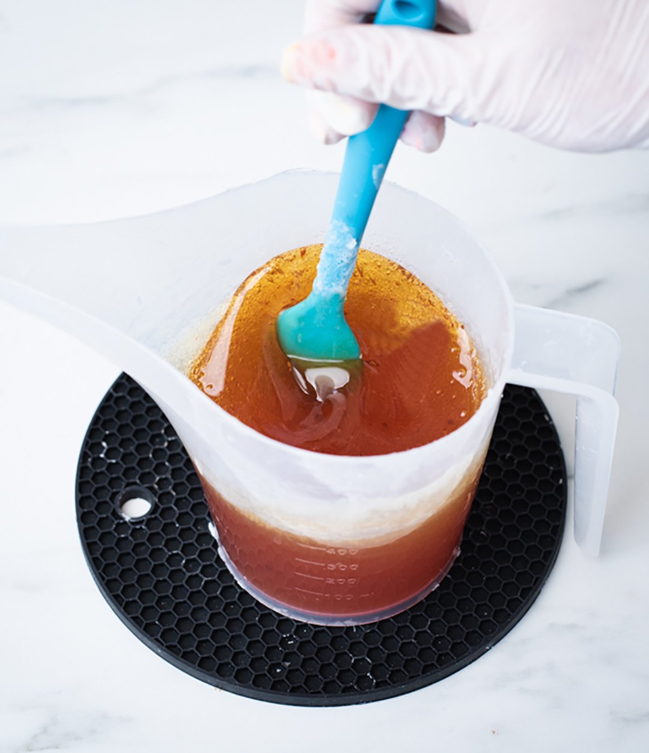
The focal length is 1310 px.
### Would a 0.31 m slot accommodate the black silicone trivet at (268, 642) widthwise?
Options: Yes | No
Yes

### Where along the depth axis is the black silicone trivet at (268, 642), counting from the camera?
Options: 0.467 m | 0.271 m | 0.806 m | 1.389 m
0.467 m

